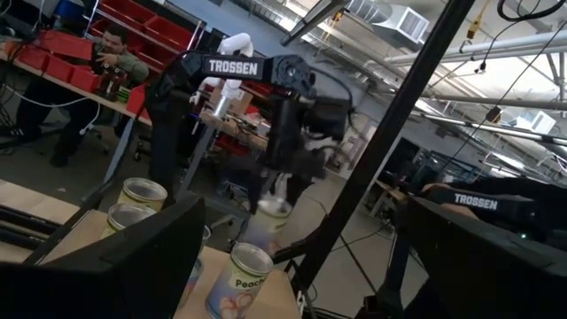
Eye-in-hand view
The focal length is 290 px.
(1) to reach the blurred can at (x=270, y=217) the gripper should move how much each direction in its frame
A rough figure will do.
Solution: Left 4 centimetres, down 20 centimetres, forward 34 centimetres.
